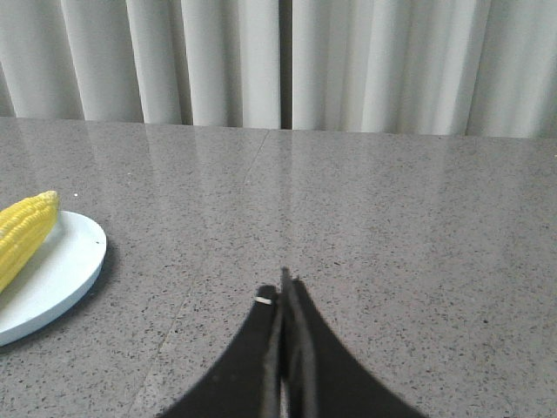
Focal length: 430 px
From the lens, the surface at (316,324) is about 9.0 centimeters away.
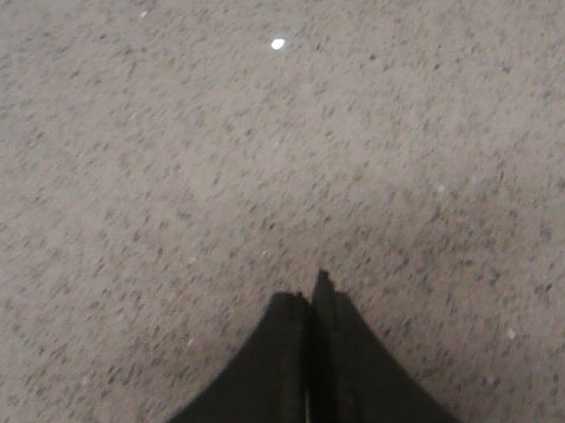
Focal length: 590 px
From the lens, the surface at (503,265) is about 24.8 centimeters away.
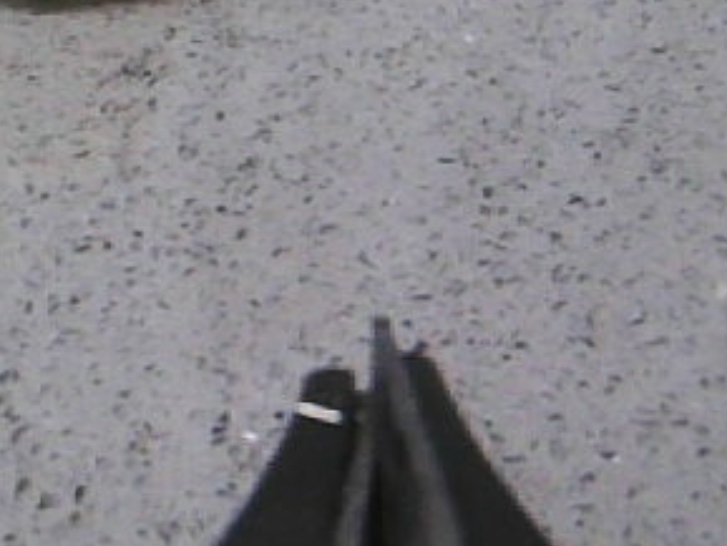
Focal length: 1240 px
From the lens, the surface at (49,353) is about 18.2 centimeters away.
